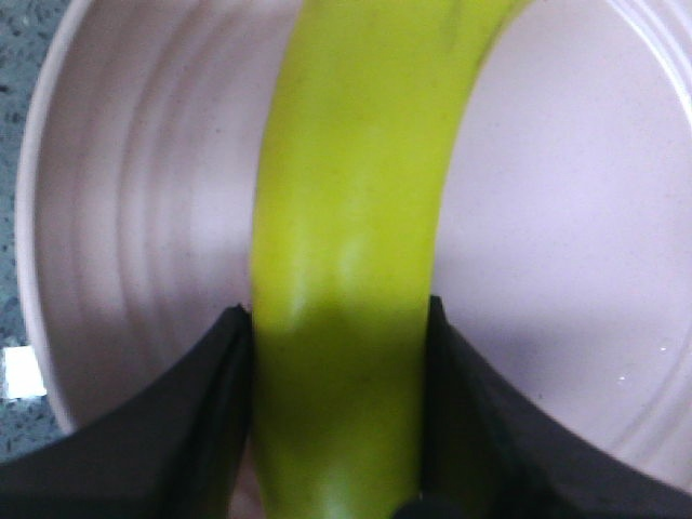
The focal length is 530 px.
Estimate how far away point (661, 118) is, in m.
0.151
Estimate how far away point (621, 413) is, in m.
0.149
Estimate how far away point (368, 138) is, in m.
0.098
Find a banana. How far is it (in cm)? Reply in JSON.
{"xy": [378, 75], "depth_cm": 9.8}
